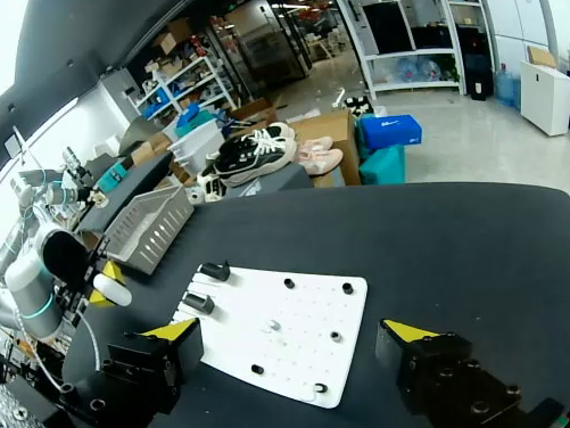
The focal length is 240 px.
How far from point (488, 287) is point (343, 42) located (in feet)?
19.866

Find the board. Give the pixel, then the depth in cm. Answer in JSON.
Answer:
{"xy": [297, 330], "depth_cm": 26.0}

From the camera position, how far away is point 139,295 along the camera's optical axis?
0.457 m

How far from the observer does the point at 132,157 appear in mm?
2194

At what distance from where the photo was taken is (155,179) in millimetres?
1373

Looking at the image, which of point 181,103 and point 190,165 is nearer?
point 190,165

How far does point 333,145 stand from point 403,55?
210.9 centimetres

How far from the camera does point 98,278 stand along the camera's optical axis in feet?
0.728

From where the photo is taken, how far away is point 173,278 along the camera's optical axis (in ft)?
1.458

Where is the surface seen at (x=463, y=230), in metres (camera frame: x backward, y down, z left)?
(-0.260, 0.017, -0.242)

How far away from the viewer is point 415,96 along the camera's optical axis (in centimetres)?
230.5

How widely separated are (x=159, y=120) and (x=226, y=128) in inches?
97.07

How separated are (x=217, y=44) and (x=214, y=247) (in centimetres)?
337.5

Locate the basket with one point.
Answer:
(143,221)

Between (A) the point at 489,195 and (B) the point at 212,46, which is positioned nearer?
(A) the point at 489,195

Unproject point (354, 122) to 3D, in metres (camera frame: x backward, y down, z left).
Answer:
(-1.347, -0.565, -0.416)

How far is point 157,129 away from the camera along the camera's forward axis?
381.1 cm

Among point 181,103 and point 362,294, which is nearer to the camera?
point 362,294

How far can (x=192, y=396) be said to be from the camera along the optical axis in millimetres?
242
